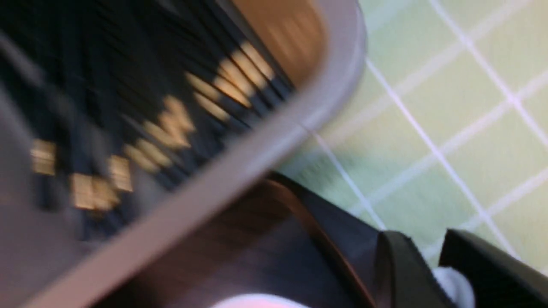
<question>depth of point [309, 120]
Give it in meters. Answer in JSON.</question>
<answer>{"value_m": 0.134}</answer>
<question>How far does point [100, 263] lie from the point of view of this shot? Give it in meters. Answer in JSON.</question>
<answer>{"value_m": 0.153}</answer>
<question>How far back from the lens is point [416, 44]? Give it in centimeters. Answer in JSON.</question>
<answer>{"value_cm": 19.7}</answer>
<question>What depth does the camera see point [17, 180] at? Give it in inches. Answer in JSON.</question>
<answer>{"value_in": 9.8}</answer>
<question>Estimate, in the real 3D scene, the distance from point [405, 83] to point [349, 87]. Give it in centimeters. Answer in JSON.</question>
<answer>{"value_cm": 7.9}</answer>
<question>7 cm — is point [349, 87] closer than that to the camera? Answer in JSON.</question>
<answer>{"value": false}</answer>
